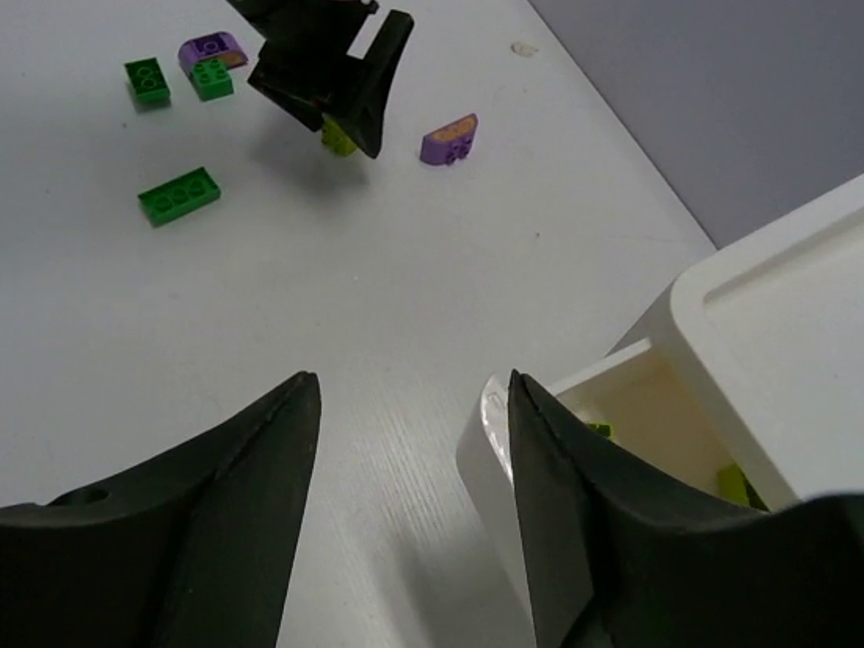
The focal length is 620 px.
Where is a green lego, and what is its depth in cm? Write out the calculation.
Location: (190, 192)
Edge pixels: (146, 212), (213, 182)
Apparent span = sqrt((213 - 146)**2 + (212 - 182)**2) = 73 px
Real span ~ 6.4 cm
Distance from the camera = focal length * real span / apparent span = 620 * 6.4 / 73 = 54.4 cm
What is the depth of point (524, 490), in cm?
12.5
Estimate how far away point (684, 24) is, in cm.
56.1
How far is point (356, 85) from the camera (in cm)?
47.5
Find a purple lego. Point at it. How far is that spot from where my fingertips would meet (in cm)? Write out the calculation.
Where the fingertips would meet: pixel (413, 388), depth ~ 14.9 cm
Purple lego: pixel (447, 145), depth ~ 59.0 cm
Forward = object depth - fingertip depth = 59.0 - 14.9 = 44.1 cm
Right of the fingertips ~ 1.4 cm
Down from the fingertips ~ -18.5 cm
Distance = sqrt(forward**2 + right**2 + down**2) = sqrt(44.1**2 + 1.4**2 + (-18.5)**2) = 47.8 cm
